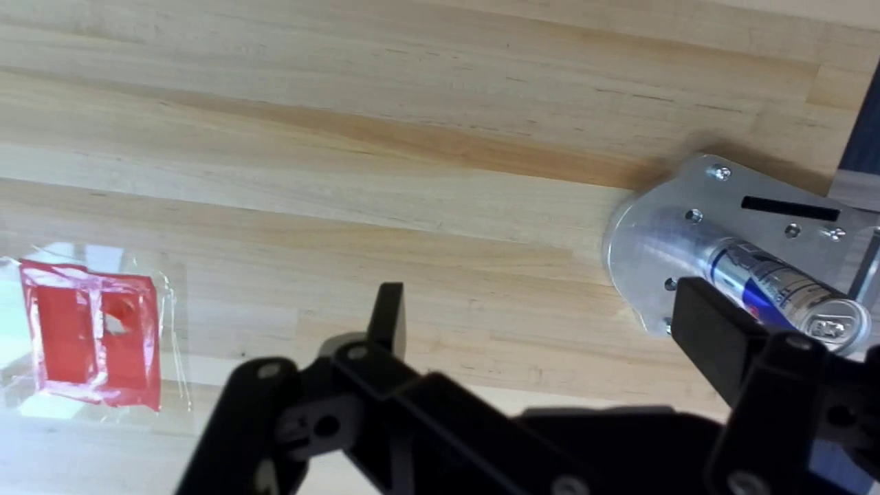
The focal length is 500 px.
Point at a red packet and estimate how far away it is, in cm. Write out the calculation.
Pixel: (93, 310)
Opposite edges: (30, 329), (158, 341)
Apparent size = √((158 − 30)² + (341 − 329)²) = 129 px
Actual size ≈ 12.5 cm
Distance from the camera = focal length × actual size / apparent size = 500 × 12.5 / 129 = 48.4 cm
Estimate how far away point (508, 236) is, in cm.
48.4
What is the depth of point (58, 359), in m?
0.518
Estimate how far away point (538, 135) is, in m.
0.453
